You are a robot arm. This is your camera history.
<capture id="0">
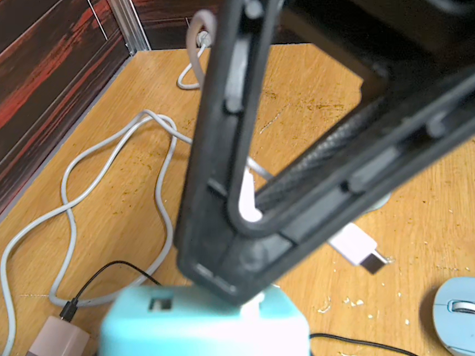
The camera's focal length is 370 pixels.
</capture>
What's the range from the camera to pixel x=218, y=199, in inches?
2.8
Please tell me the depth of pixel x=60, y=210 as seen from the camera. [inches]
18.4
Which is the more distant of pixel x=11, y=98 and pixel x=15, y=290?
pixel x=11, y=98
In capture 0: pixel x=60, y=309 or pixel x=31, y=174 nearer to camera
pixel x=60, y=309
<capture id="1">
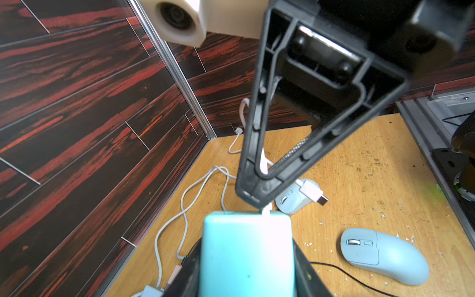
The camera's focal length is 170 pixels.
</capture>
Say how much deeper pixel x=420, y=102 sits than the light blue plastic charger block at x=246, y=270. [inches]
15.5
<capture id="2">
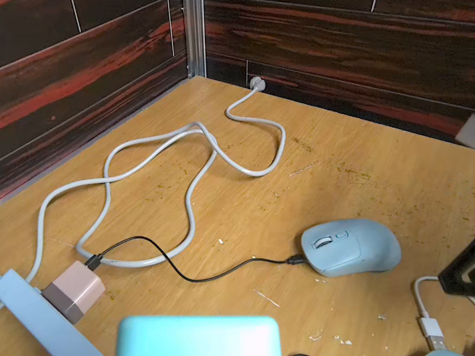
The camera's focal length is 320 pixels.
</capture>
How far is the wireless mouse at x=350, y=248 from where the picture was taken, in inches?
13.9
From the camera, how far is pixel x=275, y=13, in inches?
24.6
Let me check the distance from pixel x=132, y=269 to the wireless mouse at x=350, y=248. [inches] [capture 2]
9.4
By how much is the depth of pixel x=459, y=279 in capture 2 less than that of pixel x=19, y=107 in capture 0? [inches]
9.5
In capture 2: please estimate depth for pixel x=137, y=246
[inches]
14.8
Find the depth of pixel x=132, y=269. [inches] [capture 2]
13.9
